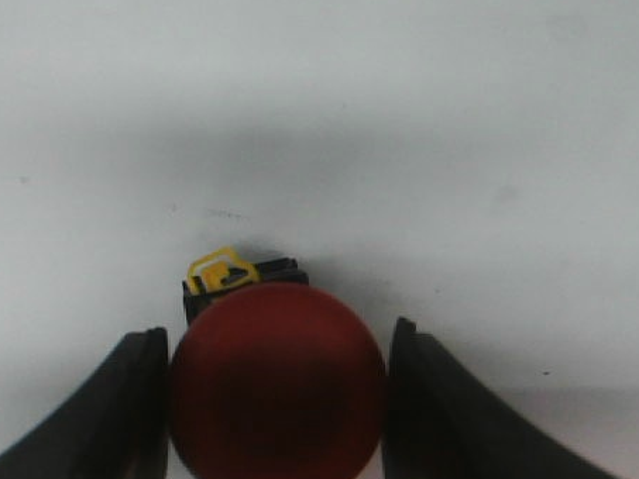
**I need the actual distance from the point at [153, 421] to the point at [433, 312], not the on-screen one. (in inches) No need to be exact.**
About 5 in.

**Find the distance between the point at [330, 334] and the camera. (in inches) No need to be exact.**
About 5 in.

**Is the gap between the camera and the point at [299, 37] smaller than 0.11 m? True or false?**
False.

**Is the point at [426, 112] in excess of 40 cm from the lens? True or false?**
False.

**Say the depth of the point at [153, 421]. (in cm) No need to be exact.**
About 11 cm.

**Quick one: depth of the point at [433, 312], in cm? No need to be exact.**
About 21 cm.

